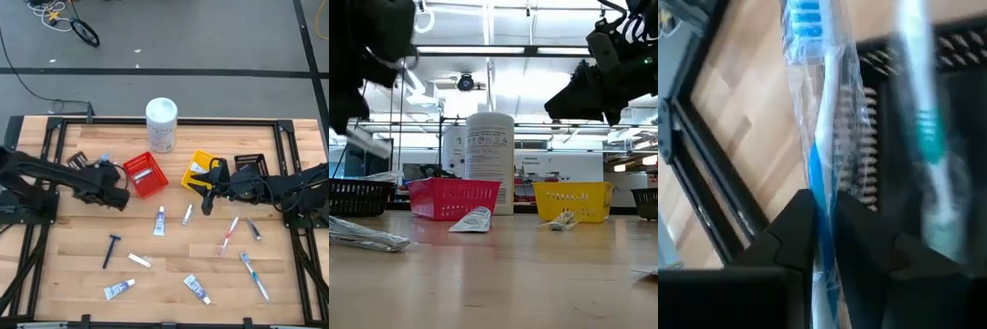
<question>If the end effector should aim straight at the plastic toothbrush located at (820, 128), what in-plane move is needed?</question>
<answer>To center the plastic toothbrush located at (820, 128) on the tool axis, the gripper moves 1 mm to the left and 25 mm up.</answer>
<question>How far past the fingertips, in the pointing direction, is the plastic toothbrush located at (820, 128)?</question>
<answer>Looking down the gripper's axis, the fingertips are behind the plastic toothbrush located at (820, 128) by 10 mm.</answer>
